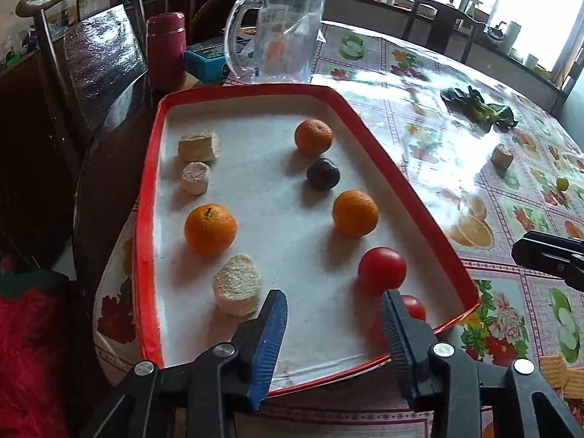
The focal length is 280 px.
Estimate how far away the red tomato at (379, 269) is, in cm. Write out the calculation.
True span ≈ 3.2 cm
Edge pixels: (357, 276), (404, 262)
Span in the image = √((404 - 357)² + (276 - 262)²) = 49 px
Distance from the camera = focal length · true span / span in the image = 280 · 3.2 / 49 = 18.3 cm
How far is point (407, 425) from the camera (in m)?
0.133
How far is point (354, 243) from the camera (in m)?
0.210
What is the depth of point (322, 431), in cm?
12.4
